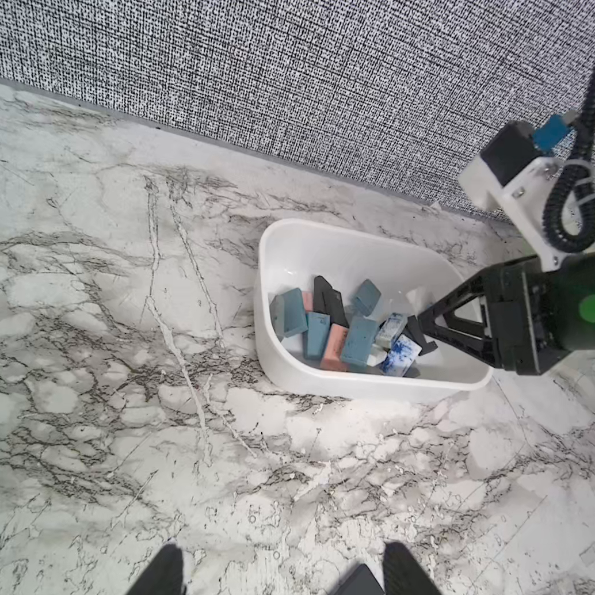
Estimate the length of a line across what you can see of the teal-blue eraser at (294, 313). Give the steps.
Physical size ≈ 4.4 cm
Opposite edges: (293, 289), (295, 334)
Size in the image = sqrt((295 - 293)^2 + (334 - 289)^2) = 45 px
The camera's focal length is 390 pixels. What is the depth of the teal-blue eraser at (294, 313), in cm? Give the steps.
Depth = focal length * physical size / size in the image = 390 * 4.4 / 45 = 38.1 cm
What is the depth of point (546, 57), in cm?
48.3
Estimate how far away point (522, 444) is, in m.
0.429
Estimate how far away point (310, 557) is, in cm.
29.9
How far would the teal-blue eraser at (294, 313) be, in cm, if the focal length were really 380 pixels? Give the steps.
Depth = focal length * physical size / size in the image = 380 * 4.4 / 45 = 37.2 cm
